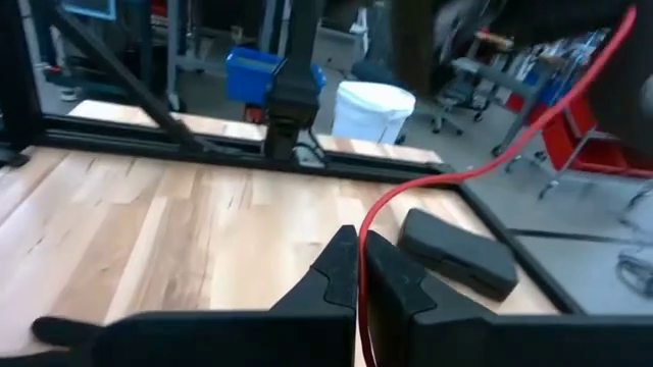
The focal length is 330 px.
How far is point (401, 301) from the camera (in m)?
0.064
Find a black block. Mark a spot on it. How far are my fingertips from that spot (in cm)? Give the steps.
Where the fingertips would meet: pixel (360, 241), depth ≈ 10.9 cm
Black block: pixel (459, 254), depth ≈ 43.1 cm
Ahead = object depth - fingertip depth = 43.1 - 10.9 = 32.2 cm
Right of the fingertips ≈ 16.2 cm
Down from the fingertips ≈ 7.2 cm
Distance = sqrt(ahead^2 + right^2 + down^2) = sqrt(32.2^2 + 16.2^2 + 7.2^2) = 36.8 cm
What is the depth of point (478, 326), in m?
0.040
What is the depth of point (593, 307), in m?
1.643
